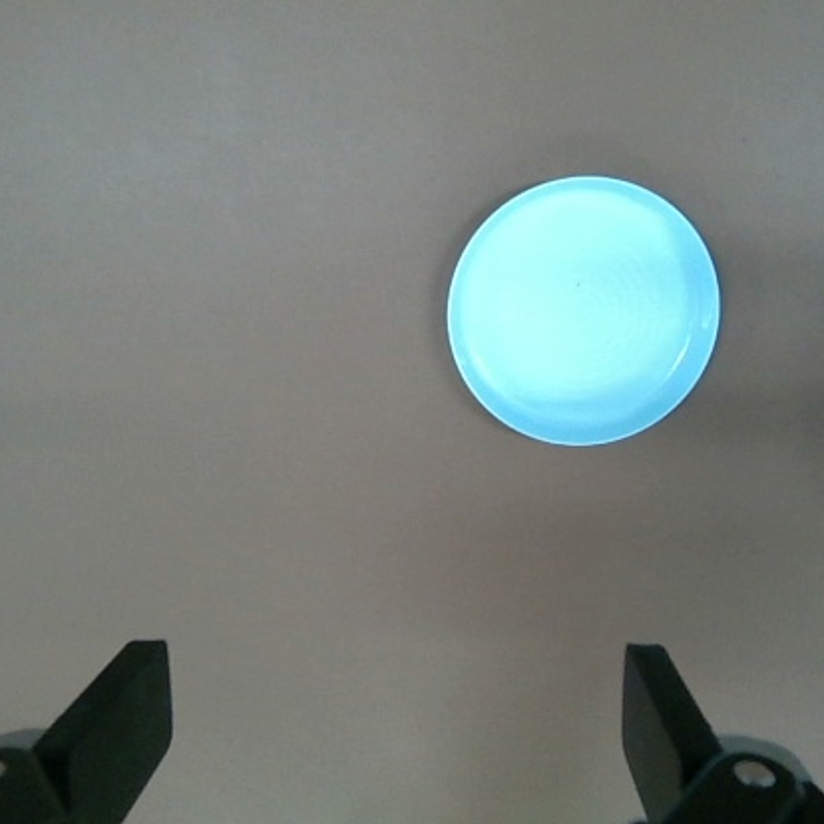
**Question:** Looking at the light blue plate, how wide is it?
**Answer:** roughly 0.185 meters

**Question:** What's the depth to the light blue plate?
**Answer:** roughly 0.539 meters

